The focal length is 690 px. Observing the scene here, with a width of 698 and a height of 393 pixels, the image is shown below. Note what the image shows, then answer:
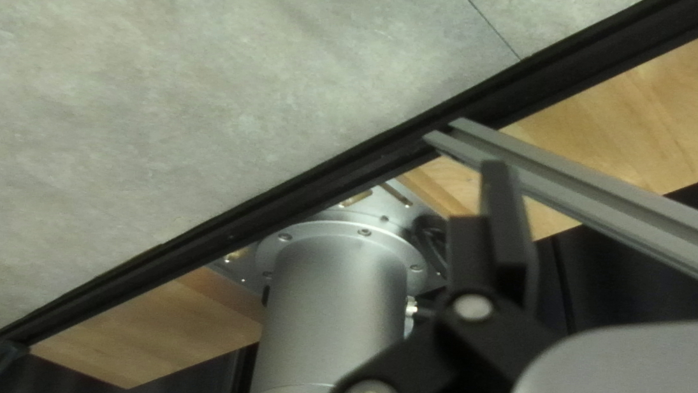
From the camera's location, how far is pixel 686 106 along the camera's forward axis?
348 millimetres

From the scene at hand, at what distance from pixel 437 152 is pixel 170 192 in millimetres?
184

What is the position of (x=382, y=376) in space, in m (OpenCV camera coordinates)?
(0.005, 0.027, 0.106)

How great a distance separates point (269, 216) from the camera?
440 mm

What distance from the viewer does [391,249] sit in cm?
47.9

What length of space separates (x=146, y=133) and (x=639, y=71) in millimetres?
275

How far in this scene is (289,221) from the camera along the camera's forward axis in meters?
0.45

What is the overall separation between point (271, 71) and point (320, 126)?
44 millimetres

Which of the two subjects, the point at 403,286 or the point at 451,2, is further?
the point at 451,2

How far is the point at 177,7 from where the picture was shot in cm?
33.4

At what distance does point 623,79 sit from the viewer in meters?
0.34

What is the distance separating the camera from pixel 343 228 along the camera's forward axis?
18.53 inches

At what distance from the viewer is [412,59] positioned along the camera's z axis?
0.34m

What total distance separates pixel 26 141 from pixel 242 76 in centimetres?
15.2

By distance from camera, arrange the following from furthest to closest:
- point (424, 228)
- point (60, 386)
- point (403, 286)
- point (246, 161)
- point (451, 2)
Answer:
point (60, 386)
point (424, 228)
point (246, 161)
point (451, 2)
point (403, 286)

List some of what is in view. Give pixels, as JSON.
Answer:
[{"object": "metal rail", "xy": [647, 216]}]

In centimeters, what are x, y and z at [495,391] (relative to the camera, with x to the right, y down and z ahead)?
(1.7, 2.2, 7.8)

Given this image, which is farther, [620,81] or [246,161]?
[246,161]
